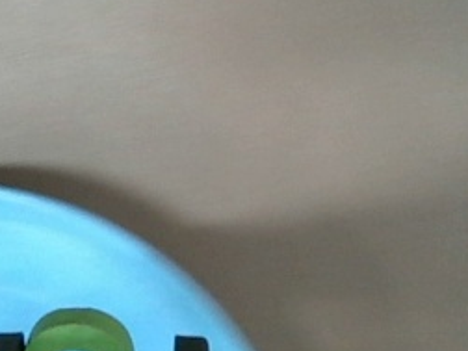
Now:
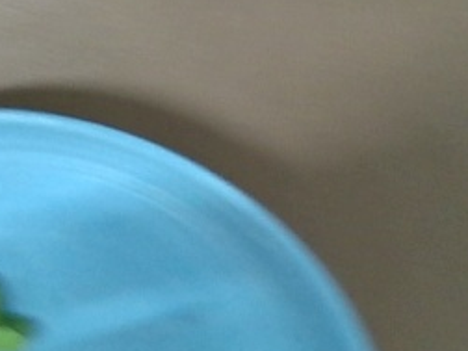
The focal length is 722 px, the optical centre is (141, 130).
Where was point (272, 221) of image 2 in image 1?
[196, 294]
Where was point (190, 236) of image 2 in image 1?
[135, 301]
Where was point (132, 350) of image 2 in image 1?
out of view
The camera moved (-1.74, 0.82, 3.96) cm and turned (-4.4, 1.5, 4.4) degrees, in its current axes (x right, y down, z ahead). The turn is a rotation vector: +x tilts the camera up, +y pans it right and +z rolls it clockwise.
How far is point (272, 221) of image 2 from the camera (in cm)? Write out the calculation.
Match in image 1: (196, 294)
Lens distortion: small
Without the rotation = (196, 294) rotated by (4.4, -1.5, -4.4) degrees = (187, 233)
Shift in x = 187 − 272 = -85 px
Pixels from centre = 187 − 141 = 46 px
Depth = (focal length × move right − pixels from centre × move ahead) ÷ shift = (722 × (-1.74) − 46 × 3.96) ÷ (-85) = (-1256.28 − 182.16) ÷ (-85) = -1438.44 ÷ (-85) = 16.9 cm
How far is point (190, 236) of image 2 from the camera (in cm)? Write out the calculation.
Match in image 1: (135, 301)
Lens distortion: small
Without the rotation = (135, 301) rotated by (4.4, -1.5, -4.4) degrees = (127, 244)
Shift in x = 127 − 190 = -63 px
Pixels from centre = 127 − 141 = -14 px
Depth = (focal length × move right − pixels from centre × move ahead) ÷ shift = (722 × (-1.74) − (-14) × 3.96) ÷ (-63) = (-1256.28 − (-55.44)) ÷ (-63) = -1200.84 ÷ (-63) = 19.1 cm
